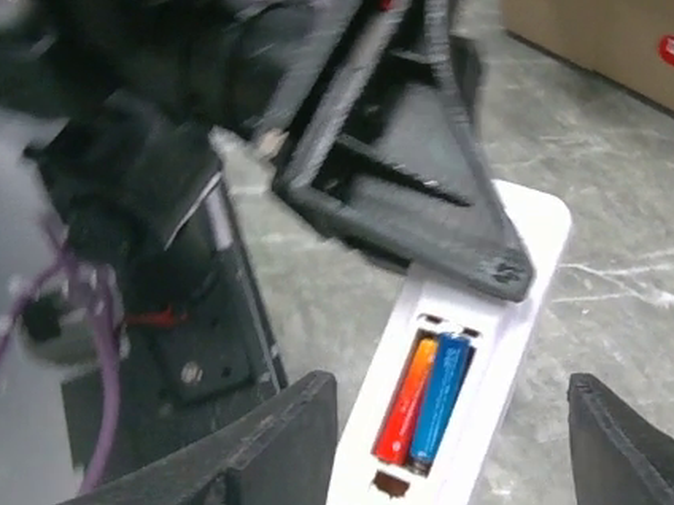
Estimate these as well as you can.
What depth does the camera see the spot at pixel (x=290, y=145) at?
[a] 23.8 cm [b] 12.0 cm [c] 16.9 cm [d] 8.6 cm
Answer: a
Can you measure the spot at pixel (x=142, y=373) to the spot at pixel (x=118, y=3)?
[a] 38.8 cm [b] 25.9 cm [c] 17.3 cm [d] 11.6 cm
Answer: b
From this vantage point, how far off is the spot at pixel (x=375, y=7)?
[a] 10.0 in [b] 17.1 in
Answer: a
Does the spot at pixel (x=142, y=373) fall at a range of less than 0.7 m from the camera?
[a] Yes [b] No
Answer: a
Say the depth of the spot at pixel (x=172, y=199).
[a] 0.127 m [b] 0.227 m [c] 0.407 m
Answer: c
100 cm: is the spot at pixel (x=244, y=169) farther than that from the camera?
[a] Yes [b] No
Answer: b
